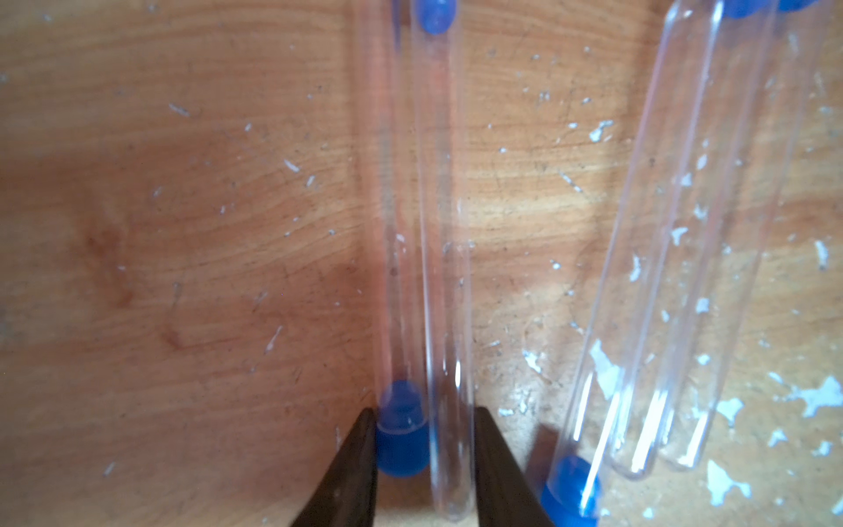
**Along the approach axis only, how far from the fingertips to the test tube seen at (390, 246)?**
That'd be 2.5 centimeters.

**what correction lines the end effector up with the test tube seen at (390, 246)? horizontal and vertical**
Needs 1.2 centimeters left and 4.7 centimeters up to point at the test tube seen at (390, 246).

